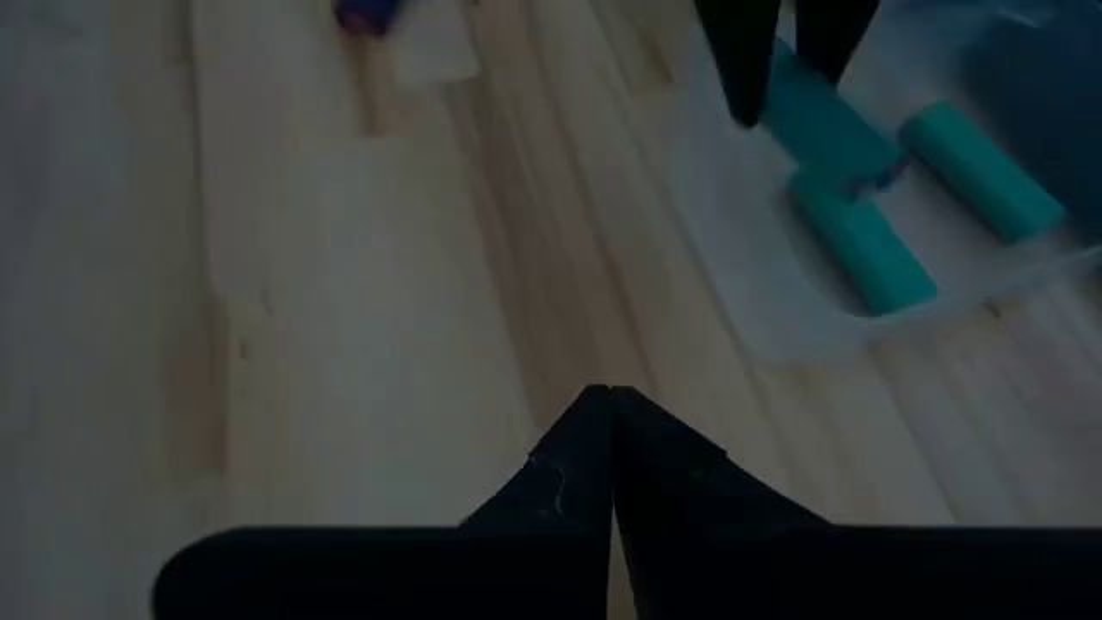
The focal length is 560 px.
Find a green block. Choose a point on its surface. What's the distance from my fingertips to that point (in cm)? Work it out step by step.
Where the fingertips would meet: pixel (611, 408), depth ≈ 10.9 cm
Green block: pixel (1020, 209), depth ≈ 24.6 cm
Ahead = object depth − fingertip depth = 24.6 − 10.9 = 13.7 cm
Right of the fingertips ≈ 19.6 cm
Down from the fingertips ≈ -6.5 cm
Total distance = √(ahead² + right² + down²) = √(13.7² + 19.6² + (-6.5)²) = 24.8 cm
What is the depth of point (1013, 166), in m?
0.252
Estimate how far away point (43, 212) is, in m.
0.233
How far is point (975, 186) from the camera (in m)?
0.253
